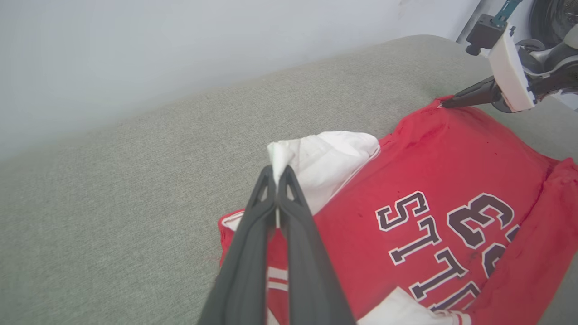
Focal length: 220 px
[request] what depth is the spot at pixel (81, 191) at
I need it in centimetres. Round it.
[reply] I'd say 24cm.
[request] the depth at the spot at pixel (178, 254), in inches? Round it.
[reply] The spot at pixel (178, 254) sits about 8in away.
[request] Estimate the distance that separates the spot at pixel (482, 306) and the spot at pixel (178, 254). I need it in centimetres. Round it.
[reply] Best guess: 28cm.
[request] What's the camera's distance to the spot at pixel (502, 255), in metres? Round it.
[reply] Maybe 0.22m.
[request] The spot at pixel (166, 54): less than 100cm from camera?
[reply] yep
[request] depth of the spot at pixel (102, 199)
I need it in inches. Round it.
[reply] It's about 9in away.
